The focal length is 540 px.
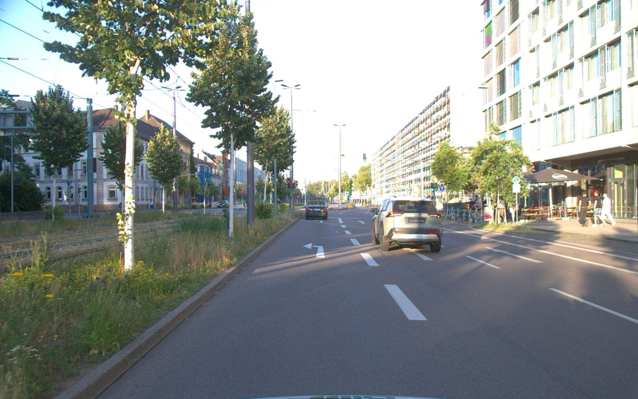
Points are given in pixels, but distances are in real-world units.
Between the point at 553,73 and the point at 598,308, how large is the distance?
36.4m

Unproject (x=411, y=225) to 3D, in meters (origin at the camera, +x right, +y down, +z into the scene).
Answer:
(2.53, 0.80, 15.44)

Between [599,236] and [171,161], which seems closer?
[599,236]

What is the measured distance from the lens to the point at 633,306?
8217mm

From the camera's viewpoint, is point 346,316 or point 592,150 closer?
point 346,316

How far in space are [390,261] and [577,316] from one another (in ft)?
22.1

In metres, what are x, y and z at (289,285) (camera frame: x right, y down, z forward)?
(-0.63, 1.53, 9.67)

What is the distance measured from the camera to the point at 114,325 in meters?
5.00

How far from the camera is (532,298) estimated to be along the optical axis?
8.79m

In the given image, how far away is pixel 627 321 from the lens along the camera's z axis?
7138 mm

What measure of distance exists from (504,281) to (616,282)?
91.4 inches

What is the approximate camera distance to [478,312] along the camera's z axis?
7673 mm

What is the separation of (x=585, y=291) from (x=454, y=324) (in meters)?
4.17

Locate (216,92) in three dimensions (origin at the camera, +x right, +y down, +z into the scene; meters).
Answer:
(-3.61, -3.33, 18.00)

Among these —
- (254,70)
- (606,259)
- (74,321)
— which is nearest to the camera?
(74,321)

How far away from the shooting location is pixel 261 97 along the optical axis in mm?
18743

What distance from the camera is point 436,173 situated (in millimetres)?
47415

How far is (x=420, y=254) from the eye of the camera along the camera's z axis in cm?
1589

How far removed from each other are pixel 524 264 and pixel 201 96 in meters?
11.2

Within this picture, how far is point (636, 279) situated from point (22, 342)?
37.4 feet

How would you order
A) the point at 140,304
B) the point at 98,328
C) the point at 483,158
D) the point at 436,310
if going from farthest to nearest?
the point at 483,158
the point at 436,310
the point at 140,304
the point at 98,328

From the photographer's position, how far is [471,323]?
692cm

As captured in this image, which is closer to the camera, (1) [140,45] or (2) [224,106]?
(1) [140,45]
